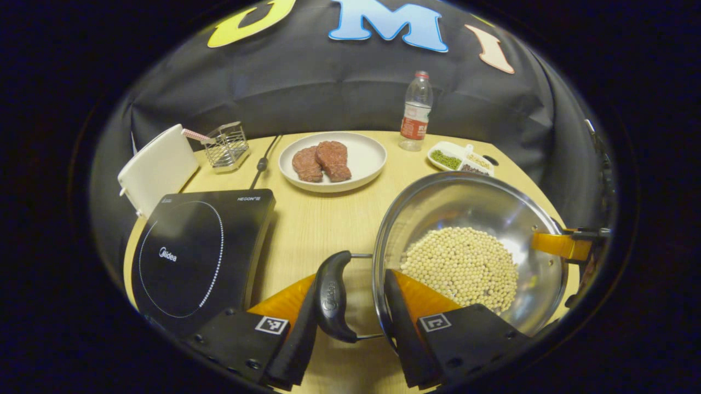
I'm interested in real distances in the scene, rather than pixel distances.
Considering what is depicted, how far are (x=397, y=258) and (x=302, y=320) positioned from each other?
0.14 meters

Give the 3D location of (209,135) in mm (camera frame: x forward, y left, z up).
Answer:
(294, 338, 174)

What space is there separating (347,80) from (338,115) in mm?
130

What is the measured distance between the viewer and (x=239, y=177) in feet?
1.12

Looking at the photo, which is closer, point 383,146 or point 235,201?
point 235,201

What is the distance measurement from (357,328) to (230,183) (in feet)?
1.28

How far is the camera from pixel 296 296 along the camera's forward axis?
99 mm

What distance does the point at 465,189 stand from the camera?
0.20 m

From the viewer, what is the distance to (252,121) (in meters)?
0.44

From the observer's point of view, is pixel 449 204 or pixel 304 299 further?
pixel 449 204

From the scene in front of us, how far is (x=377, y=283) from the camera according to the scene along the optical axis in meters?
0.11

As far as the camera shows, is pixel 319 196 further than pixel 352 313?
Yes

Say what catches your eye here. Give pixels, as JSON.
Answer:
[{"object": "induction cooktop", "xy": [191, 251]}]

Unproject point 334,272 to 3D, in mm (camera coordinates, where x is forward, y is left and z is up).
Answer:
(118, 11, -61)

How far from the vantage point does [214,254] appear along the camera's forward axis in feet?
0.47

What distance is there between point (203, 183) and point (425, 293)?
1.645 feet

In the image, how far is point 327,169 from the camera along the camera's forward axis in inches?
12.20

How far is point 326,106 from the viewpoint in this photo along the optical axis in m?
0.44
